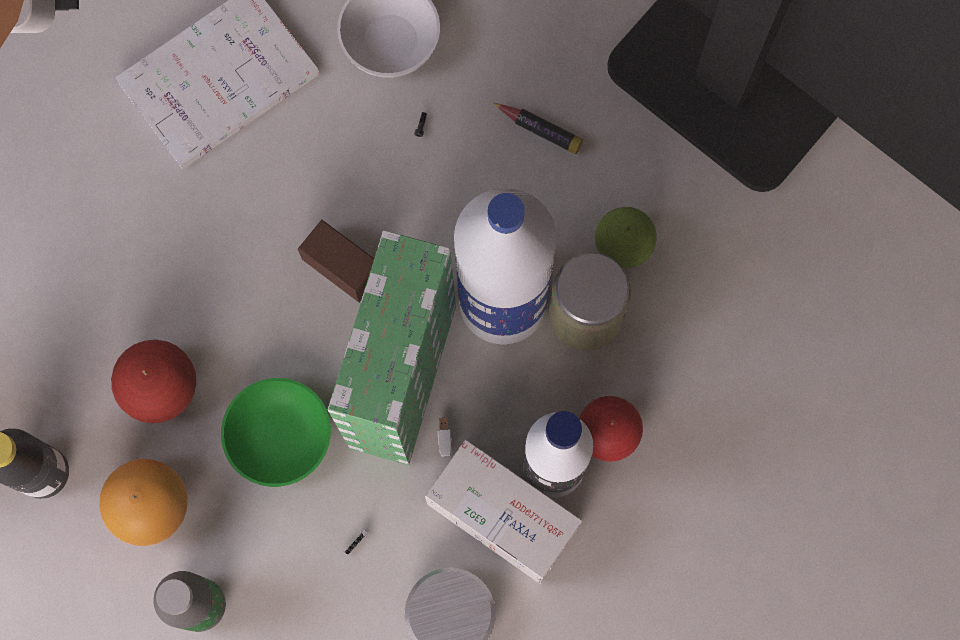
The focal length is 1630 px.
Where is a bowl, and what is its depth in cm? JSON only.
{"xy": [275, 432], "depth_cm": 159.3}
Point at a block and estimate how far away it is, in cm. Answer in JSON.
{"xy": [337, 259], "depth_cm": 159.0}
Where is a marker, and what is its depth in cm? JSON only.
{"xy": [542, 128], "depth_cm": 164.8}
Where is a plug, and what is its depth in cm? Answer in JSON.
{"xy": [444, 438], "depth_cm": 158.1}
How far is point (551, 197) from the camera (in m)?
1.649
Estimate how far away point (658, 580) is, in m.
1.562
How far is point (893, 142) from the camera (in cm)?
153.0
